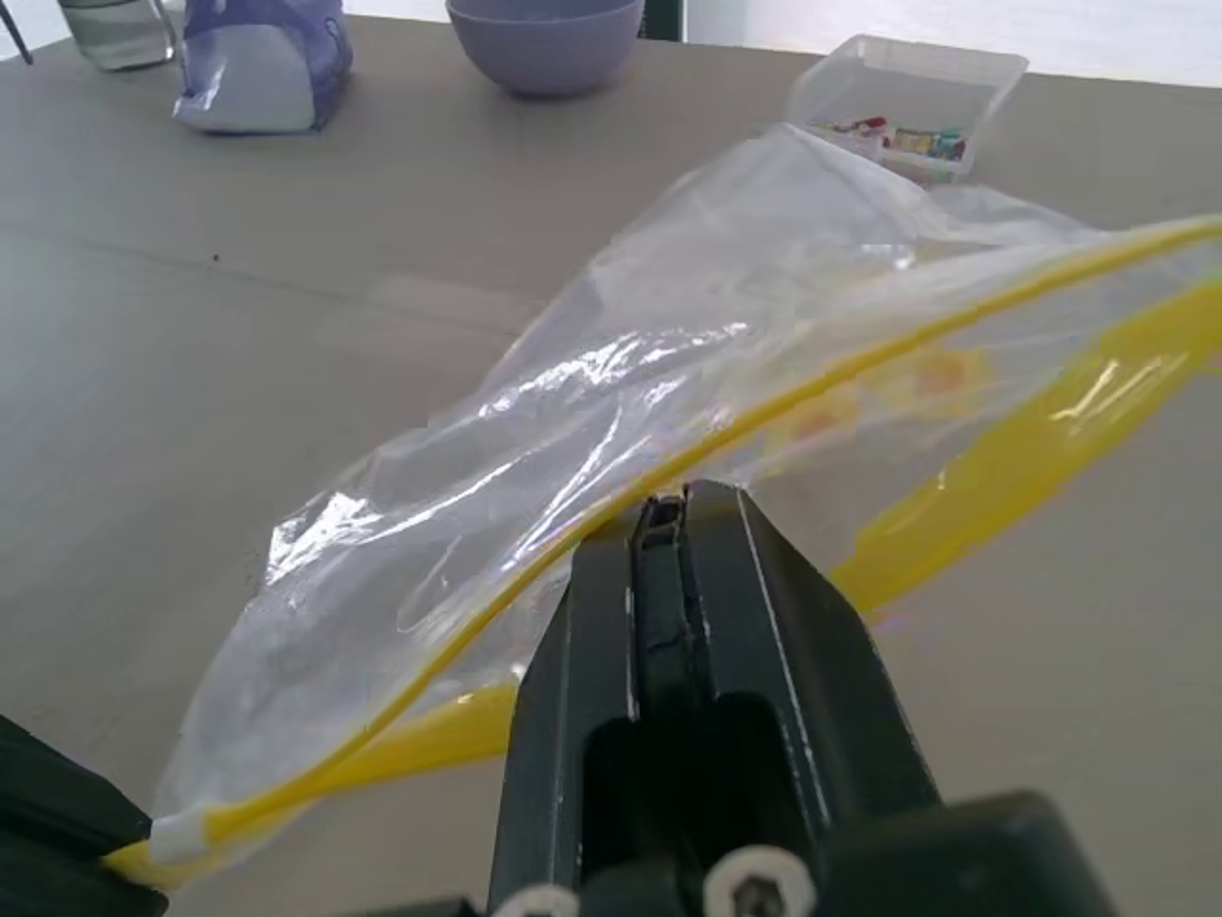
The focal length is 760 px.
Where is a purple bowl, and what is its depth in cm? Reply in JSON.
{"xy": [531, 46], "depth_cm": 47.9}
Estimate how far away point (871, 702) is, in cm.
6.1
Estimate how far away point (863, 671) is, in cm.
6.4
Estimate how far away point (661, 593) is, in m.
0.073
